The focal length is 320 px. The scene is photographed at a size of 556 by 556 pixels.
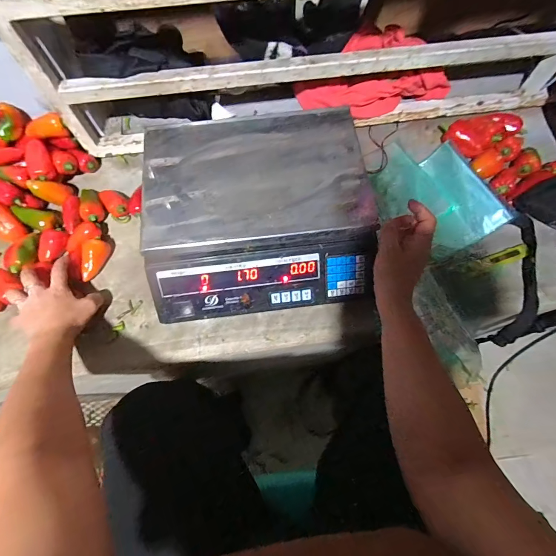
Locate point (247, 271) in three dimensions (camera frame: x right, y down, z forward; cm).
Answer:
(-4.4, -1.0, 46.1)

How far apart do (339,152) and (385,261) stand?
0.631ft

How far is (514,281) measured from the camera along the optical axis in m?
0.52

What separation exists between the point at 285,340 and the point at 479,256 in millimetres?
340

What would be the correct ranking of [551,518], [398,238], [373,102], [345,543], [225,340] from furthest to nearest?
[551,518], [373,102], [225,340], [398,238], [345,543]

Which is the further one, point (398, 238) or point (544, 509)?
point (544, 509)

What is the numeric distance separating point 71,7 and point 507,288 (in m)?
0.73

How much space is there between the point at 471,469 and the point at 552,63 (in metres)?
0.68

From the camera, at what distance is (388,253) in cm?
39.7

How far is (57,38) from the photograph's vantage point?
1.598 feet

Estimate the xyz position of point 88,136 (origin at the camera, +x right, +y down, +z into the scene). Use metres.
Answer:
(-0.336, -0.252, 0.564)

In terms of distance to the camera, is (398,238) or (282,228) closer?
(398,238)

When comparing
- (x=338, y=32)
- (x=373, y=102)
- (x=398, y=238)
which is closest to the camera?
(x=398, y=238)

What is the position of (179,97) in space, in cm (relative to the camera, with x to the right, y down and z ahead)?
(-17.8, -32.4, 57.0)

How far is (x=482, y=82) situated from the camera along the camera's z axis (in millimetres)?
649

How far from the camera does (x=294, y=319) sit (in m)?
0.51

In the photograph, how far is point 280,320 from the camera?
50.4 centimetres

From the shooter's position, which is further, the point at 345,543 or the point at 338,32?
the point at 338,32

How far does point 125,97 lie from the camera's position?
502 mm

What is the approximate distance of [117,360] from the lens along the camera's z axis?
0.49m

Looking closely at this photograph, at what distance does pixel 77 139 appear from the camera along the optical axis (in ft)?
1.86

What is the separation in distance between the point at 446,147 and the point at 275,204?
35.3 cm

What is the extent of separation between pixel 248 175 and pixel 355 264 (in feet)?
0.68
